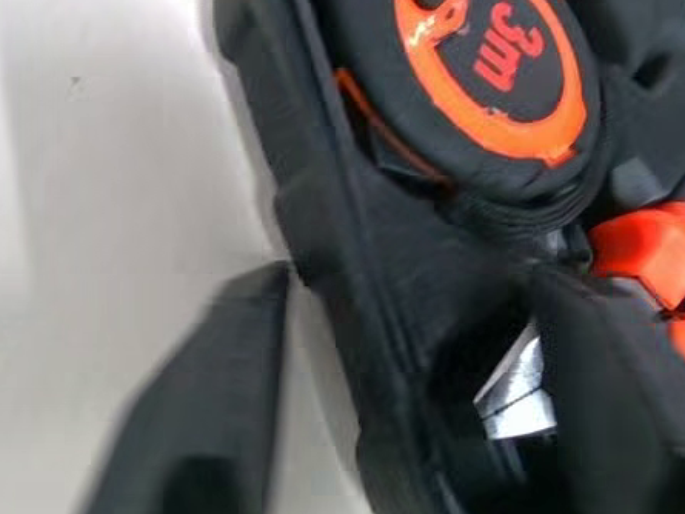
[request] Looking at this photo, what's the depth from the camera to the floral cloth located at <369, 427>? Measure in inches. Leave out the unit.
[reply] no floral cloth visible
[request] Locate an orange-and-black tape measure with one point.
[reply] <491, 42>
